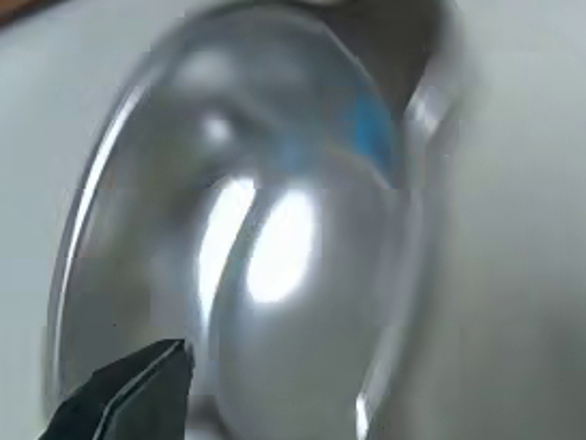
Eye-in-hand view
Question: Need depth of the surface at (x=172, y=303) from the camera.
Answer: 23.3 centimeters

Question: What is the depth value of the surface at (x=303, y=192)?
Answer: 22.1 centimeters

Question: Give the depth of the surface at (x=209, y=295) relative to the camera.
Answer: 23.3 centimeters

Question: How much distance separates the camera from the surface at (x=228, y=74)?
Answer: 22.7 centimeters

